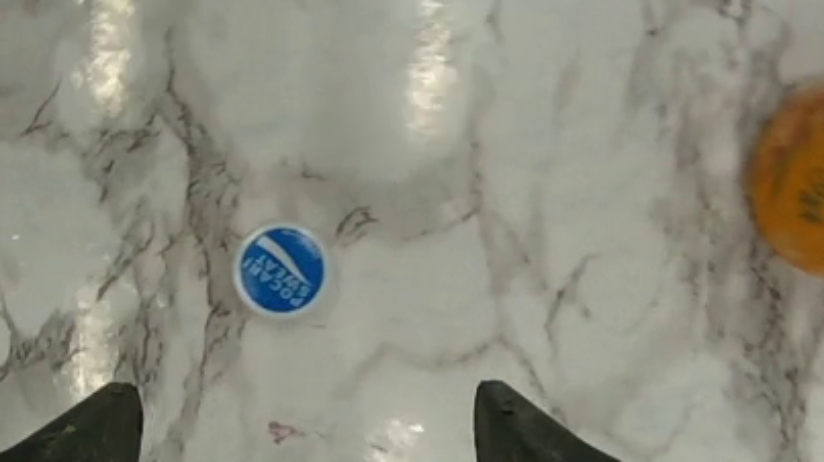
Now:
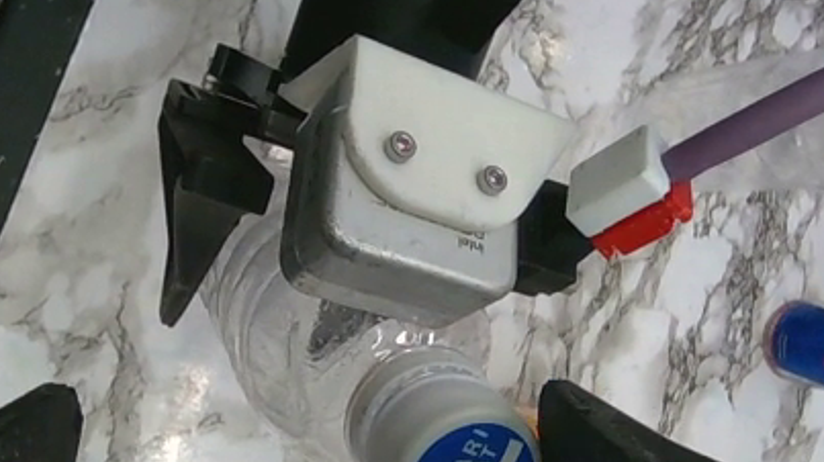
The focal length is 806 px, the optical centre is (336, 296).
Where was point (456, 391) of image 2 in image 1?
moved
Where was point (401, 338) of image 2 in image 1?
out of view
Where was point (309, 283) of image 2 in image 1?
moved
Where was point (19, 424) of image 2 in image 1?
on the gripper
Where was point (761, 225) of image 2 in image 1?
out of view
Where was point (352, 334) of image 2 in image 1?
out of view
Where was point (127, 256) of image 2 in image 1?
out of view
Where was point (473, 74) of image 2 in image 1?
out of view
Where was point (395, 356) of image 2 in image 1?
out of view
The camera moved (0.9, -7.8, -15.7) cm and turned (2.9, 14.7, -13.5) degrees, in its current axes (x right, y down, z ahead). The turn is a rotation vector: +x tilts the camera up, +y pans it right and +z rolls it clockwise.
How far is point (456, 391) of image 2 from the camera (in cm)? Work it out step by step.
Match in image 1: it moved, so can't triangulate
Estimated depth ≈ 14.6 cm
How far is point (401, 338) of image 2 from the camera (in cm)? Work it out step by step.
Match in image 1: out of view, so can't triangulate
Estimated depth ≈ 16.7 cm
